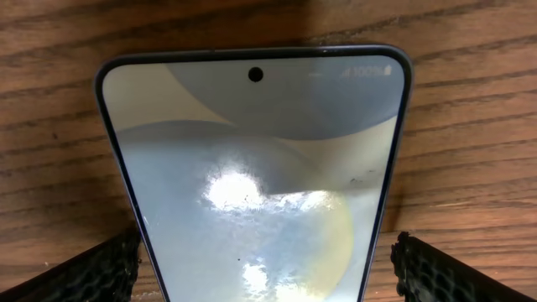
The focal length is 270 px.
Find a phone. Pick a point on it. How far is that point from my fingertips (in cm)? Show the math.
Where the fingertips would meet: pixel (266, 248), depth ≈ 9.5 cm
Phone: pixel (254, 131), depth ≈ 7.2 cm
Ahead = object depth − fingertip depth = 7.2 − 9.5 = -2.3 cm
Right of the fingertips ≈ -0.3 cm
Down from the fingertips ≈ -3.9 cm
Distance = √(ahead² + right² + down²) = √((-2.3)² + (-0.3)² + (-3.9)²) = 4.5 cm
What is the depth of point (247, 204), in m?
0.08
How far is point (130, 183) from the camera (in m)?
0.08
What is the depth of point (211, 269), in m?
0.09
